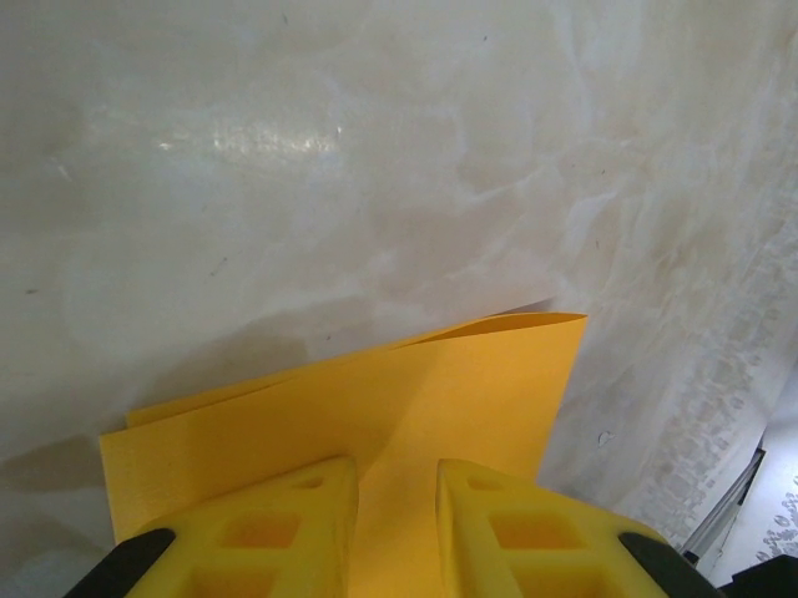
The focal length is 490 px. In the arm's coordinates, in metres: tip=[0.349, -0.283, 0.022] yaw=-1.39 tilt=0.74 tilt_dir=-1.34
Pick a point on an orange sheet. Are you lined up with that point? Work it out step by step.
Orange sheet: pixel (469, 391)
Where the gripper would land if lowered straight down: (384, 473)
Offset right in the picture ≈ 0.023 m
Offset up in the picture ≈ 0.009 m
Picture right, in the arm's axes = (cos(yaw), sin(yaw)) = (cos(-1.39), sin(-1.39)) = (0.180, -0.984)
Picture up, in the arm's axes = (-sin(yaw), cos(yaw)) = (0.984, 0.180)
Move = offset right * picture right + offset up * picture up = 0.023 * (0.180, -0.984) + 0.009 * (0.984, 0.180) = (0.013, -0.021) m
Goal = tip + move = (0.349, -0.283) + (0.013, -0.021) = (0.362, -0.304) m
Distance to move = sqrt(0.013^2 + (-0.021)^2) = 0.025 m
Lined up (within 0.02 m)? 0.025 >= 0.02, so no
